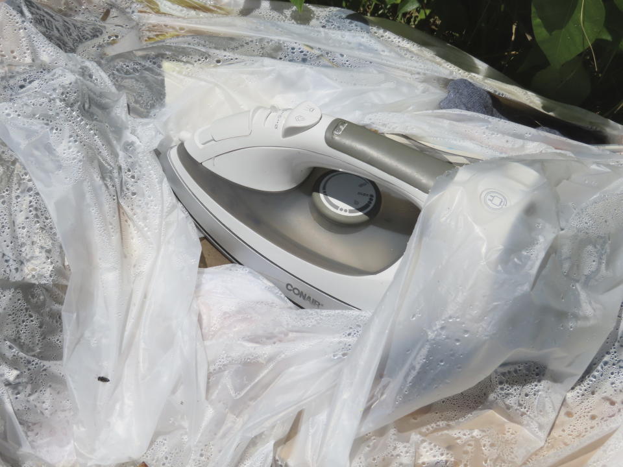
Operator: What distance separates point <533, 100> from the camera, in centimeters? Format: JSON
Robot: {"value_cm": 69.7}
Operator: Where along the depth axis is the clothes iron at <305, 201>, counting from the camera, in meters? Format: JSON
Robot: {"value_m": 0.633}
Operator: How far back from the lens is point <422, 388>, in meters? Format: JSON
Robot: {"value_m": 0.513}
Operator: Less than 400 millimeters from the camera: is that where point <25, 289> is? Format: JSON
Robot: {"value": false}
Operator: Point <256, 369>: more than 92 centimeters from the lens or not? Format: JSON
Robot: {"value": false}
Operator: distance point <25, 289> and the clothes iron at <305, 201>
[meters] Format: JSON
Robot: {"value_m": 0.202}
